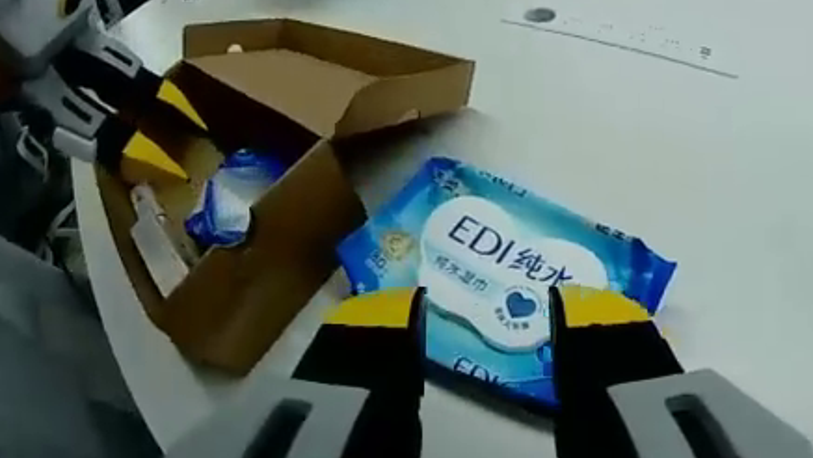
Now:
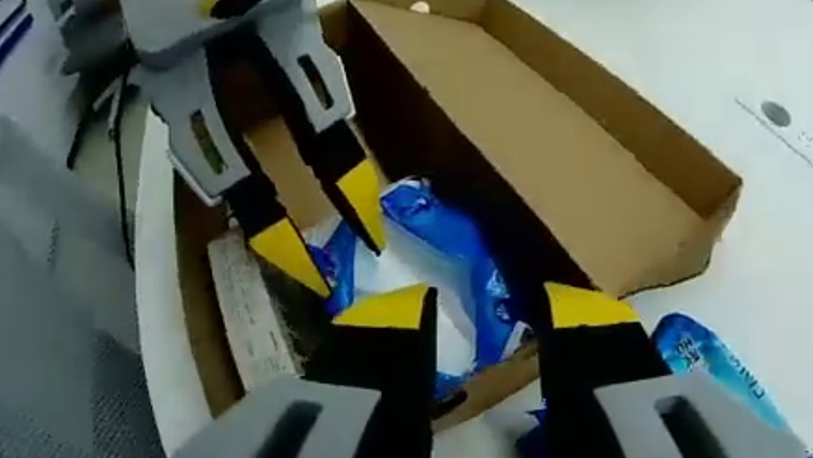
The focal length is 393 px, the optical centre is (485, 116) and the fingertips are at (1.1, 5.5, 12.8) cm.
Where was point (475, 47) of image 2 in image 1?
[276, 59]
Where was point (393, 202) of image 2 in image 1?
[230, 162]
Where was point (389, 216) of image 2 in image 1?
[226, 169]
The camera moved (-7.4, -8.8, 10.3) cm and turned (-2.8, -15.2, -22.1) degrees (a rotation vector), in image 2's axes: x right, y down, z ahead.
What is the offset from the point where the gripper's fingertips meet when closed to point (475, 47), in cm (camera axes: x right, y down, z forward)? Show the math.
Same point in image 1: (276, 59)
Lens distortion: too large to triangulate
Depth by eye ≈ 33.5 cm
Right of the camera = (x - centre x) * depth / focal length = (475 - 485) * 33.5 / 393 = -0.9 cm
Down from the camera = (y - centre y) * depth / focal length = (47 - 116) * 33.5 / 393 = -5.9 cm
From the fingertips = (right, down, depth) - fingertips = (-0.9, -5.9, 33.5) - (1.1, 5.5, 12.8) = (-2.0, -11.4, 20.7) cm
Would the fingertips close on that exact spot? no
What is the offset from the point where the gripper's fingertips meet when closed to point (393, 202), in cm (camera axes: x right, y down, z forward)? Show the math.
Same point in image 1: (230, 162)
Lens distortion: too large to triangulate
Depth by eye ≈ 20.5 cm
Right of the camera ≈ -5.0 cm
Down from the camera ≈ 4.6 cm
From the fingertips = (right, down, depth) - fingertips = (-5.0, 4.6, 20.5) - (1.1, 5.5, 12.8) = (-6.1, -0.9, 7.7) cm
Would the fingertips close on that exact spot? no
